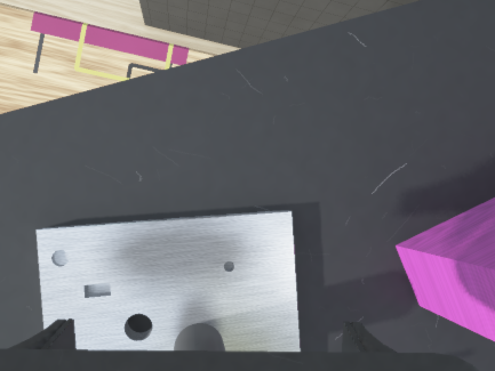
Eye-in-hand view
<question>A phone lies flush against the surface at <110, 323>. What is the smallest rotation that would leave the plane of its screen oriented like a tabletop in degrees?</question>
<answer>0</answer>
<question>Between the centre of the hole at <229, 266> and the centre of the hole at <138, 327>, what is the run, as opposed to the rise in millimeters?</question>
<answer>58</answer>
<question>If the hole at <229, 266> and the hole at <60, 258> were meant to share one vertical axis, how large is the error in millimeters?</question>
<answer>88</answer>
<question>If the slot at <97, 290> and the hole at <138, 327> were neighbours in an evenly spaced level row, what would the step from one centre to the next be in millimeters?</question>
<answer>29</answer>
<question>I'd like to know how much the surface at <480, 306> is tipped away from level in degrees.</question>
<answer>90</answer>
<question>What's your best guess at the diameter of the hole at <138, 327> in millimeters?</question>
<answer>15</answer>
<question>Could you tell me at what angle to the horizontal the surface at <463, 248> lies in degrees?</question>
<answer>90</answer>
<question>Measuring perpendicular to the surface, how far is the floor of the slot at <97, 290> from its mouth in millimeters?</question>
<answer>8</answer>
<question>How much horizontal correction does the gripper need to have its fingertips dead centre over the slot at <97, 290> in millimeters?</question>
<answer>53</answer>
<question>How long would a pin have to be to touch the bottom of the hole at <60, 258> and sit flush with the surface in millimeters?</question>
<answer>4</answer>
